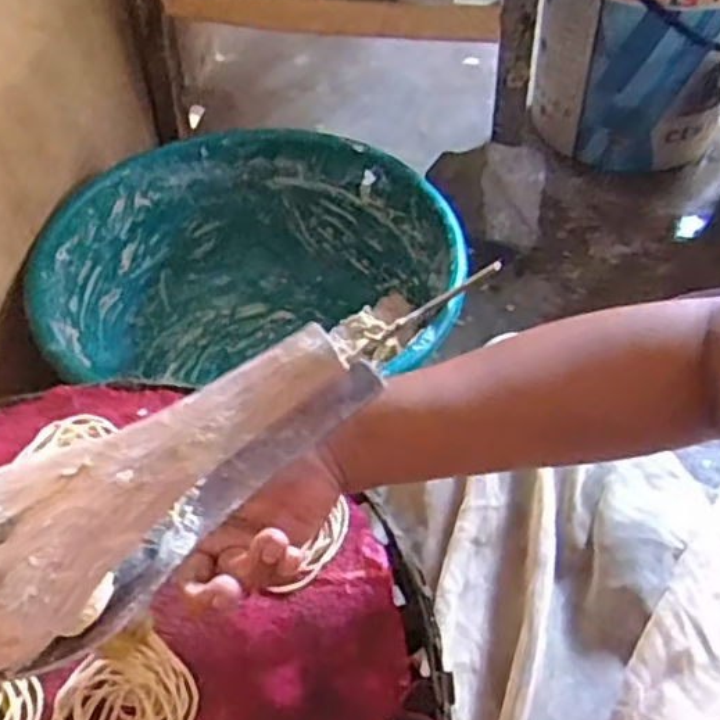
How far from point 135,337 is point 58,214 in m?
0.175

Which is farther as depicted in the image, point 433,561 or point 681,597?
point 433,561

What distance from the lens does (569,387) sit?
0.454 m

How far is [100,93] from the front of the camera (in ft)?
3.242

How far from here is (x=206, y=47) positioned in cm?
147.5

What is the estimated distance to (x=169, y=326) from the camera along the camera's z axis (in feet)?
3.364

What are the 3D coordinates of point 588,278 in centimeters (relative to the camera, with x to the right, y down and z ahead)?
(28.7, -10.4, 104.4)

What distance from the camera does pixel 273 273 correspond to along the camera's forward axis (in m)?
1.069

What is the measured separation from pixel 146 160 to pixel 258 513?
62.6 centimetres

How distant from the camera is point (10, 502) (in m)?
0.307

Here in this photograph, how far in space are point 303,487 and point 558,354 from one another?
0.158 m

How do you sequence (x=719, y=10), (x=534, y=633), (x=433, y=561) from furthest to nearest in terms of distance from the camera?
(x=719, y=10), (x=433, y=561), (x=534, y=633)

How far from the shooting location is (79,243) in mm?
921

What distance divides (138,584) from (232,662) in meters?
0.139

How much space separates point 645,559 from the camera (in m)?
0.544

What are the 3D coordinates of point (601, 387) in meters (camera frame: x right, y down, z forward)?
(0.130, 0.015, 0.453)

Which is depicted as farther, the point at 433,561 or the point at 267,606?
the point at 433,561

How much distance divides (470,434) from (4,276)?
54.2cm

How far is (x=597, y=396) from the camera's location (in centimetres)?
45.5

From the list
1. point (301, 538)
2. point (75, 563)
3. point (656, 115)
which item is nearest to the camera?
point (75, 563)

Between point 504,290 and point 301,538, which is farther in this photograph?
point 504,290

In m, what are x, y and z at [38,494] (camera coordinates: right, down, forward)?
(-0.119, 0.050, 0.305)

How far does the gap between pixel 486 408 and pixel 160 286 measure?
68.0cm
